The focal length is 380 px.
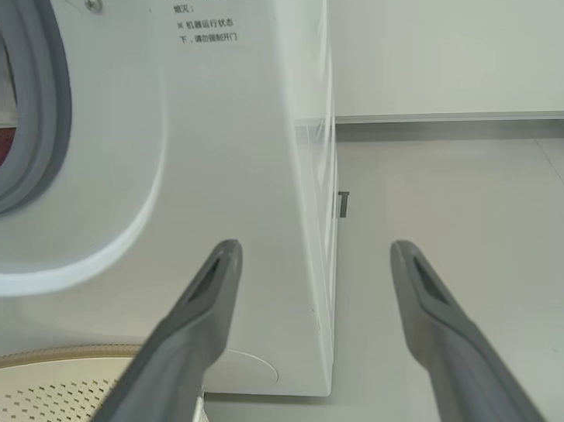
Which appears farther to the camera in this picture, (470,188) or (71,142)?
(470,188)

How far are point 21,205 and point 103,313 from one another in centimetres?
11.2

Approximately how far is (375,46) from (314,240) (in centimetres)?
56.3

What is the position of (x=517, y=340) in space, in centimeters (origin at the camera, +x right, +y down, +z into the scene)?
(29.3, 16.2, 45.8)

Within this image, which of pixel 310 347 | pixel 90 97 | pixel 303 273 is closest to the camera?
pixel 90 97

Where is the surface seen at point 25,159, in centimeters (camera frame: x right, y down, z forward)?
(-16.5, -3.3, 25.0)

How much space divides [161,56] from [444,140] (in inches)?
30.30

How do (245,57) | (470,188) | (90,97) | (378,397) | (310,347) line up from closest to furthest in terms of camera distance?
(245,57) → (90,97) → (310,347) → (378,397) → (470,188)

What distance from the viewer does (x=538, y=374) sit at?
42.3 cm

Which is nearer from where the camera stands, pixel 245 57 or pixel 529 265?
pixel 245 57

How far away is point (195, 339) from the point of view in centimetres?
7.3

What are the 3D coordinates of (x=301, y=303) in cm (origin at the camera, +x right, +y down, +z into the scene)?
(1.5, 7.2, 29.8)

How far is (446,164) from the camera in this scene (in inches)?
29.85

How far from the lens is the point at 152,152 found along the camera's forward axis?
232 millimetres

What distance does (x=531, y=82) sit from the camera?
70.7 centimetres

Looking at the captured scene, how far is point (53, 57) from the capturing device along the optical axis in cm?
20.6

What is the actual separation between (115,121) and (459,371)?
0.725 feet

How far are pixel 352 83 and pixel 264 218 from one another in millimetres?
606

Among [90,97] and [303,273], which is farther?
[303,273]

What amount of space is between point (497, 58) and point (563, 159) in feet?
0.808

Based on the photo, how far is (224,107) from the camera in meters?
0.196

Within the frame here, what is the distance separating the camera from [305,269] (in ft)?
0.892

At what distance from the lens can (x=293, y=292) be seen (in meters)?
0.291
